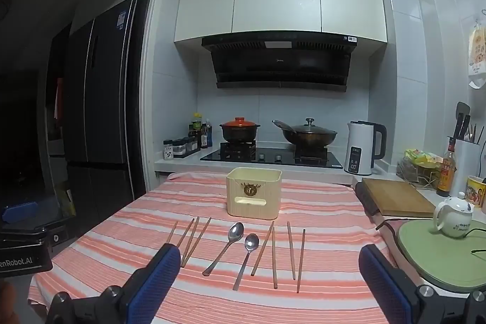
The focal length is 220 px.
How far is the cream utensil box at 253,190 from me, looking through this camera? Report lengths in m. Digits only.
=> 0.643
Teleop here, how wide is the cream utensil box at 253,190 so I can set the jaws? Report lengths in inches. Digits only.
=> 6.5
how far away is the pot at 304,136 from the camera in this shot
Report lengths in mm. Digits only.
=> 1129
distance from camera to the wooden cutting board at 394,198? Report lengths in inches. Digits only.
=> 24.9
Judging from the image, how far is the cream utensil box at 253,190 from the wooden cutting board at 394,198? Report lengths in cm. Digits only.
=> 46.5
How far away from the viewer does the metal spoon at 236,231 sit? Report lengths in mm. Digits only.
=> 563
